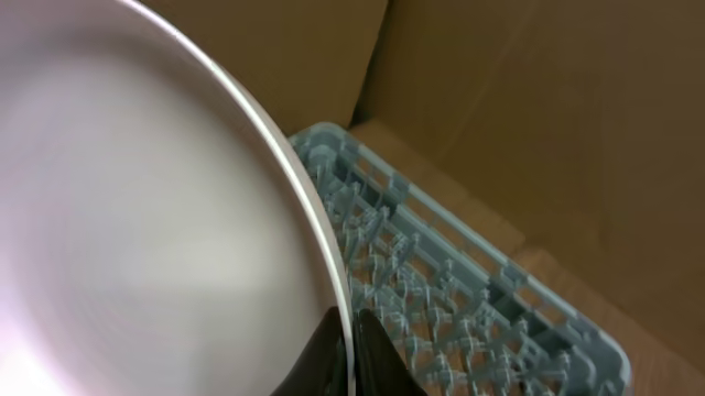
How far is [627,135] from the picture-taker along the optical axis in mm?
438

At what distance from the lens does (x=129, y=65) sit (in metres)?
0.111

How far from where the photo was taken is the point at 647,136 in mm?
424

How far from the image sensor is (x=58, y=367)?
139 millimetres

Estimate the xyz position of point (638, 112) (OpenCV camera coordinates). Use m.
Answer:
(0.344, -0.099, 0.421)

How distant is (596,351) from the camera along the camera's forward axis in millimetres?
402

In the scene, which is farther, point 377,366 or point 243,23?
point 243,23

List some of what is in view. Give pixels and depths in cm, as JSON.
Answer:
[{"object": "white-pinkish plate", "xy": [133, 209], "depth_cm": 12.6}, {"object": "brown cardboard wall", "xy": [529, 122], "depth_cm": 51.6}]

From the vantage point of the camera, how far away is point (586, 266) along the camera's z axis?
1.797 ft

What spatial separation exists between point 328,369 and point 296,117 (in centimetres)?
52.5

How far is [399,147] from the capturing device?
0.685m

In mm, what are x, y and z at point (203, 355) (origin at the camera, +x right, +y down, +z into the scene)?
(-54, 59, 131)

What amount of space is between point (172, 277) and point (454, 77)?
1.770ft

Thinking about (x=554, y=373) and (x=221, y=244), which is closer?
(x=221, y=244)

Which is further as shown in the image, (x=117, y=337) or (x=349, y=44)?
(x=349, y=44)

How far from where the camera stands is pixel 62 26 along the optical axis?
0.109m

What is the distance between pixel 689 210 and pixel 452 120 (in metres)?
0.328
